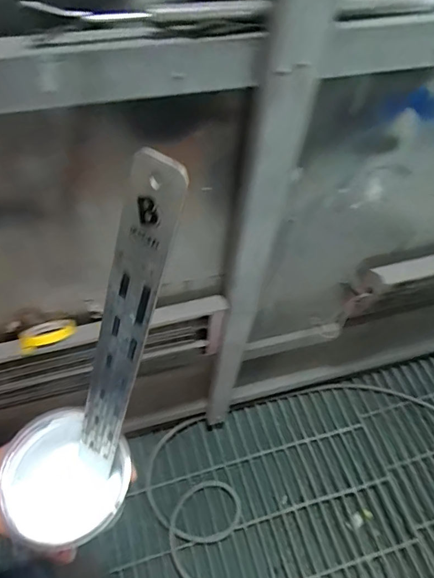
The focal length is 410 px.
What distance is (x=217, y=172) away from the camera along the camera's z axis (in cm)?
58.9

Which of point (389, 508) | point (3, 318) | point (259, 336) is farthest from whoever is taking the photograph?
point (389, 508)

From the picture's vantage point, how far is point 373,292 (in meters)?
0.93

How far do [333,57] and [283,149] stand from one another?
0.350ft

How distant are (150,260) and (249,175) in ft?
1.22

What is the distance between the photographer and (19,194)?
521mm

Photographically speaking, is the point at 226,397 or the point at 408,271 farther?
the point at 226,397

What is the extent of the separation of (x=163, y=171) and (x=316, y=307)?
0.91 metres

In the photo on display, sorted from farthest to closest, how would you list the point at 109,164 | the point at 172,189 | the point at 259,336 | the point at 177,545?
1. the point at 177,545
2. the point at 259,336
3. the point at 109,164
4. the point at 172,189

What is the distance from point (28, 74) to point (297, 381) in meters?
1.31

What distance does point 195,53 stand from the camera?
0.41 metres

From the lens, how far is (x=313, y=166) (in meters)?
0.64

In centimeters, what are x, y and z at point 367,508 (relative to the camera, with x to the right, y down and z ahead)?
(49.8, 72.9, 136.4)

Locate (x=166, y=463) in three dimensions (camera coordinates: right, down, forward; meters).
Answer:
(-0.169, 0.590, 1.383)

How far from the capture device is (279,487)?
1381mm

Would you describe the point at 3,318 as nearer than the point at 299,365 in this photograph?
Yes

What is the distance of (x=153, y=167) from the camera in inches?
7.21

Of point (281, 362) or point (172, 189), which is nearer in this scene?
point (172, 189)

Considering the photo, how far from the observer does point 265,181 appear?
21.16 inches

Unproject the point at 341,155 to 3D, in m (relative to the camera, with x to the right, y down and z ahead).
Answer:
(0.194, -0.208, 0.637)

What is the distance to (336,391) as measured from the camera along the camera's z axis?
1.57 metres

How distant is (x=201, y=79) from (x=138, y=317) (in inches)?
12.95

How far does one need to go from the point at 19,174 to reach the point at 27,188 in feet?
0.09
